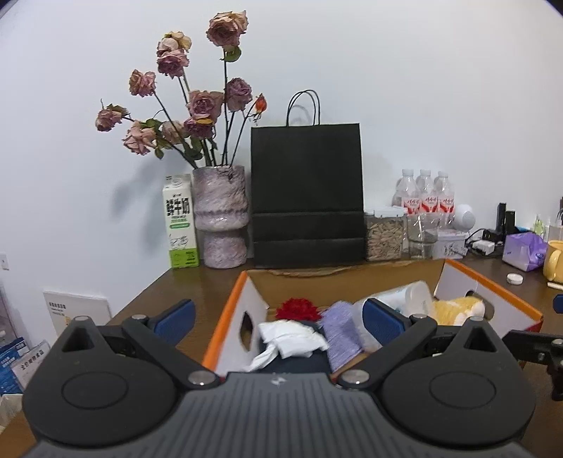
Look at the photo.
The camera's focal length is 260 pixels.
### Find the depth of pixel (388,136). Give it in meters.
0.658 m

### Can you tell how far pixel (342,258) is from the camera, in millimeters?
606 mm

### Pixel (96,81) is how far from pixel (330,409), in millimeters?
1049 mm

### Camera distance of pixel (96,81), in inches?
24.9 in

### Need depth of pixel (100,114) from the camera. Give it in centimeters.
45.2 cm

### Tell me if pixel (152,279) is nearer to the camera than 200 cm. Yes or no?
Yes

